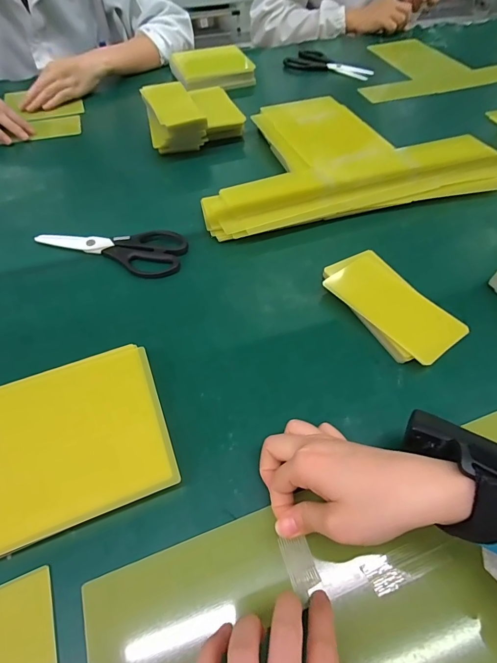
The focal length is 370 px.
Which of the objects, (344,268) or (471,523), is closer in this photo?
(471,523)

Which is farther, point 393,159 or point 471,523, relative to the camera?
point 393,159

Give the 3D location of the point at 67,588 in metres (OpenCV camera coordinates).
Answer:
(-0.121, 0.173, 0.245)

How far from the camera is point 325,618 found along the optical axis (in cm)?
21.7

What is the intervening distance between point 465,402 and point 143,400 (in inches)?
11.34

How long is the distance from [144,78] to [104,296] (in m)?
0.639

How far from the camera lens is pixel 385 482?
21.2 centimetres

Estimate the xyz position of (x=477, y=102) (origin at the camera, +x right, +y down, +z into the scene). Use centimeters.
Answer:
(48.1, -48.0, 76.7)

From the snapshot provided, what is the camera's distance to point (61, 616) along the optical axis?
23.6 cm

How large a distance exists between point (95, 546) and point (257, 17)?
114.2cm

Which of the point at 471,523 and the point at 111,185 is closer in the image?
the point at 471,523

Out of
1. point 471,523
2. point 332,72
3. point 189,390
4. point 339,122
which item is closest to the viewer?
point 471,523

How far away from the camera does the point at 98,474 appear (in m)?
0.288

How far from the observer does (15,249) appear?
1.479 ft

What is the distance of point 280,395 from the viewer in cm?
33.6

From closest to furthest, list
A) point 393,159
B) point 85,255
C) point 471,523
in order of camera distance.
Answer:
point 471,523 < point 85,255 < point 393,159

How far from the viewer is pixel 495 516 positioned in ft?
0.643

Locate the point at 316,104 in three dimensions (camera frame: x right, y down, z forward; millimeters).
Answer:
(116, -385, 620)

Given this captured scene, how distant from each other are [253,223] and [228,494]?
0.307 m

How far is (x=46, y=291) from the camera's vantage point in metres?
0.409

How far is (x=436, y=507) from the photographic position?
0.202 metres

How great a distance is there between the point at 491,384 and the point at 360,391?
0.416ft

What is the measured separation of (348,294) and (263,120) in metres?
0.390
